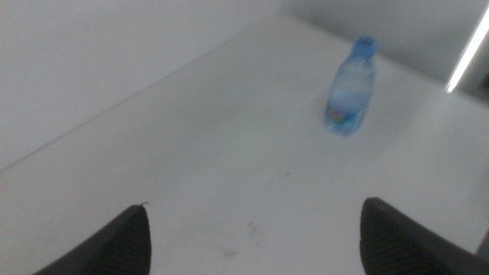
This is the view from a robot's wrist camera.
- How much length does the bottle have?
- Probably 6.4 in.
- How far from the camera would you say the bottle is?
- The bottle sits about 20.2 in away.
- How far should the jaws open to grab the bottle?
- The bottle: about 2.3 in.
